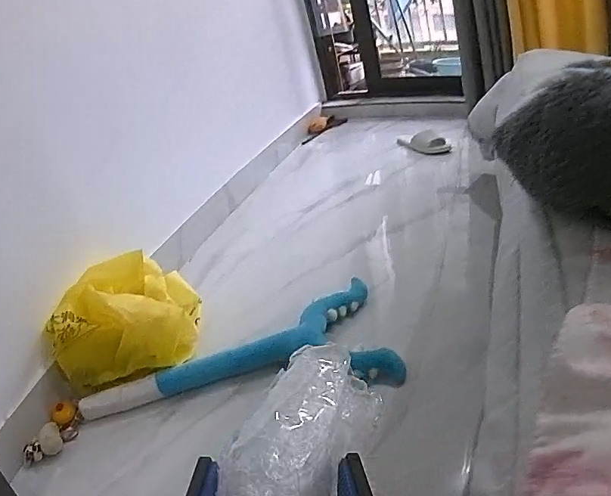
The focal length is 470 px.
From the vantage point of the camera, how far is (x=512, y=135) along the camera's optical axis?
1.070 feet

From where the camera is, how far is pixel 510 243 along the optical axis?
1.529ft

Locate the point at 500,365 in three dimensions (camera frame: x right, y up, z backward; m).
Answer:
(0.155, -0.086, -0.334)

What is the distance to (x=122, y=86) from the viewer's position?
1063 millimetres

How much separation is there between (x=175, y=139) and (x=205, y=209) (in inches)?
9.30

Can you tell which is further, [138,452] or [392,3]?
[392,3]

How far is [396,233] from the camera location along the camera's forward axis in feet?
3.931

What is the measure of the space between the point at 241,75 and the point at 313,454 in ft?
5.339

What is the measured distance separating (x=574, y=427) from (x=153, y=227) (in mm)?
1145

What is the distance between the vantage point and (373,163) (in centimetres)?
163.7

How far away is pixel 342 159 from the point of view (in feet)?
5.685

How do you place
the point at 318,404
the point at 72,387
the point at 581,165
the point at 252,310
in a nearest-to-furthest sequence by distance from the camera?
the point at 318,404 → the point at 581,165 → the point at 72,387 → the point at 252,310

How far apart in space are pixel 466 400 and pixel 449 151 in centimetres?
113.0

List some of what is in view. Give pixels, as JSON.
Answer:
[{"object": "clear crumpled plastic wrap", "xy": [294, 450]}]

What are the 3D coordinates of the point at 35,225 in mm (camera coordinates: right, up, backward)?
(-548, 70, -846)

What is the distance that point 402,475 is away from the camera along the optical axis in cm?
60.8

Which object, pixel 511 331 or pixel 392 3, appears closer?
pixel 511 331

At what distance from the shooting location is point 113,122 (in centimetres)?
104.5
